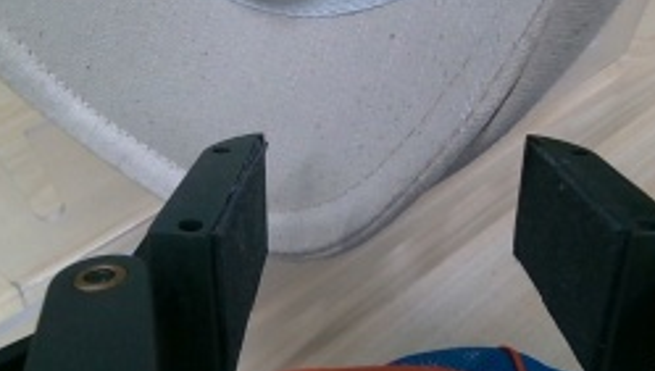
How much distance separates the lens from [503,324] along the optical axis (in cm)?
20.8

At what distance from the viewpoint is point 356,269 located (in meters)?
0.227

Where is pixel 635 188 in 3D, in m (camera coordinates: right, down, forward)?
(0.048, 0.000, 0.087)

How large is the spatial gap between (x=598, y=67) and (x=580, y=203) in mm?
225

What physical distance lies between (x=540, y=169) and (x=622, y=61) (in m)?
0.227

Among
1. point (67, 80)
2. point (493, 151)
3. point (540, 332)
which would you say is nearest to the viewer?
point (67, 80)

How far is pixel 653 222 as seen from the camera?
7.7 centimetres

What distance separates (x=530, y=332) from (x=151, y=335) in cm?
17.4

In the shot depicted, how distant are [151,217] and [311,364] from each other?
3.69 inches

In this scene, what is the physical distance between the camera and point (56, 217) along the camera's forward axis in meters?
0.218

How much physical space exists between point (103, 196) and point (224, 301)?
0.160m

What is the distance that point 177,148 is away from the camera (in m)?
0.178

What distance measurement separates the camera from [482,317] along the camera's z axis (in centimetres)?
21.1

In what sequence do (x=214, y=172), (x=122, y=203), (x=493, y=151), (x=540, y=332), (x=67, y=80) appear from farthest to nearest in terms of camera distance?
(x=493, y=151)
(x=122, y=203)
(x=540, y=332)
(x=67, y=80)
(x=214, y=172)

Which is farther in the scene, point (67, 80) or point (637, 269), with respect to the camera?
point (67, 80)

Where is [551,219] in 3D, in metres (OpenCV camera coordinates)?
(0.038, 0.006, 0.096)

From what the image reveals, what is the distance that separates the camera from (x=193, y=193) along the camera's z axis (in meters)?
0.091

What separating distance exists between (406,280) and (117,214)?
119mm

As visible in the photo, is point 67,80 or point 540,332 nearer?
point 67,80

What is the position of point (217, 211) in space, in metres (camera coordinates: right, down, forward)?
(-0.016, 0.004, 0.085)

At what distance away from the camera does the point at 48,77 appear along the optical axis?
0.579 ft

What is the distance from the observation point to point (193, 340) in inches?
3.24

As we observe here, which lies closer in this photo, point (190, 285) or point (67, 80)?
point (190, 285)
